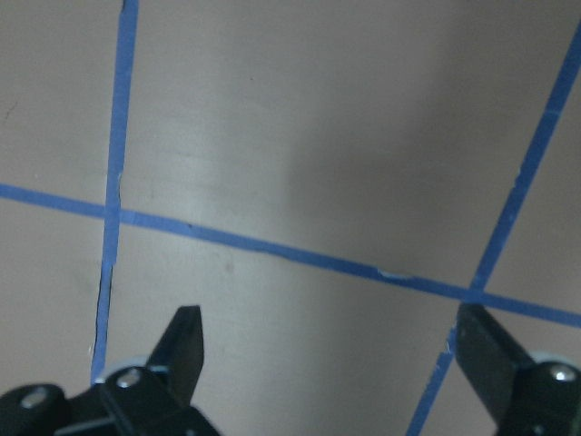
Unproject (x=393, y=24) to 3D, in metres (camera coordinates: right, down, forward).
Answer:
(0.051, -0.103, 0.228)

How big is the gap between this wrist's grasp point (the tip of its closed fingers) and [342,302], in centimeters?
12.6

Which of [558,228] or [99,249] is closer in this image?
[558,228]

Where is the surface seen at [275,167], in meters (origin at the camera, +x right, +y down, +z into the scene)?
(-0.014, -0.030, 0.258)

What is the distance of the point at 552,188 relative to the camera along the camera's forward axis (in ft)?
0.81

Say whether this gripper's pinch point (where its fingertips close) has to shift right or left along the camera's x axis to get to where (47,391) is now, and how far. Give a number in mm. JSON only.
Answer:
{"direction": "left", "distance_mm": 69}

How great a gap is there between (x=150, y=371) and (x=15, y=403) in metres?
0.03

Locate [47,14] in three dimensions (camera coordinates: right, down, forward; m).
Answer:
(-0.142, -0.114, 0.239)

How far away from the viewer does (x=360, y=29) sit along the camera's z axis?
0.23 metres

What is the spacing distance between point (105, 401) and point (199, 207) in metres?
0.18

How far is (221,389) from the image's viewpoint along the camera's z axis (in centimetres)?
31.2

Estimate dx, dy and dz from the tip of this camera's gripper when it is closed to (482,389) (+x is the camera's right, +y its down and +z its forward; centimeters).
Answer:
(4.3, 1.2, -3.5)

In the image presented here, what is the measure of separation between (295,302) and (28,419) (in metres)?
0.21

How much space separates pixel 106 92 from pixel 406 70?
6.85 inches

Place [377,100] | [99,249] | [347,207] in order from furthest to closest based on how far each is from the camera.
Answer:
[99,249] → [347,207] → [377,100]

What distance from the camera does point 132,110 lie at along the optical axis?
25.3 centimetres

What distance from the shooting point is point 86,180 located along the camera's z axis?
26.9 centimetres

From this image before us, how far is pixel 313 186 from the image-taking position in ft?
0.85

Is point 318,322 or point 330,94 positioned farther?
point 318,322

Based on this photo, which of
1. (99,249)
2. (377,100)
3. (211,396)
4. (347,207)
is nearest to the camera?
(377,100)

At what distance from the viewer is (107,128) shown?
25.8 cm

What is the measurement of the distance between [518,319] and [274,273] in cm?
16.2

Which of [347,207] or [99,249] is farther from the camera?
[99,249]

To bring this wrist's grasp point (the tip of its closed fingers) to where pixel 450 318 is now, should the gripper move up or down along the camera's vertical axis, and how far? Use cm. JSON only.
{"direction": "down", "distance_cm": 2.9}

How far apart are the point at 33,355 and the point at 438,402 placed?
30.0cm

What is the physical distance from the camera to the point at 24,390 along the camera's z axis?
0.309 feet

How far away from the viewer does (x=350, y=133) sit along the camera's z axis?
24.8 cm
